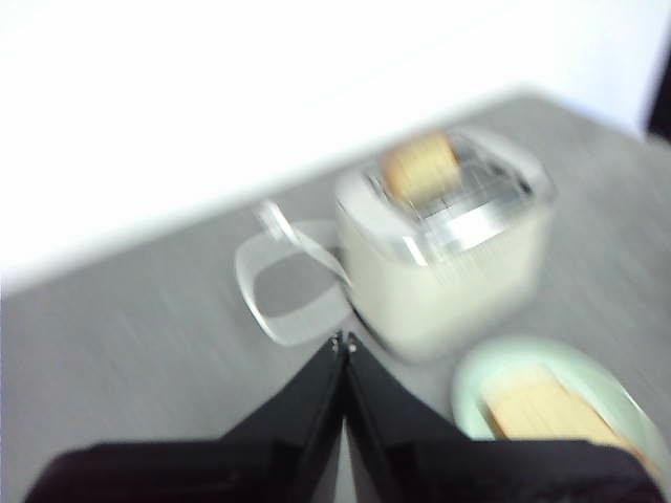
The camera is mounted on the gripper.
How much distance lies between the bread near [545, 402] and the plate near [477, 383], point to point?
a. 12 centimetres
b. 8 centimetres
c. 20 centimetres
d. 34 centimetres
b. 8 centimetres
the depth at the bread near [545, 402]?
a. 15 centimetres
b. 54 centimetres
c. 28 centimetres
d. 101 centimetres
b. 54 centimetres
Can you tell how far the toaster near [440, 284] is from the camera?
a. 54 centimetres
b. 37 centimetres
a. 54 centimetres
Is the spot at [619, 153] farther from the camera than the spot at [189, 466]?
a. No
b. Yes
b. Yes
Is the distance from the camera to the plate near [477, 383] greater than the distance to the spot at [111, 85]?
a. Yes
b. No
b. No
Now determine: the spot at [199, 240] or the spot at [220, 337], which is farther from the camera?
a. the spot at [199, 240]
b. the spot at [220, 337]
a. the spot at [199, 240]
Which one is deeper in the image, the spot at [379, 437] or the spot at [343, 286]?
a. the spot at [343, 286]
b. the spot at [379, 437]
a. the spot at [343, 286]
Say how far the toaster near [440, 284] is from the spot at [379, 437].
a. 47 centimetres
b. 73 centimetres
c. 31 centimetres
a. 47 centimetres
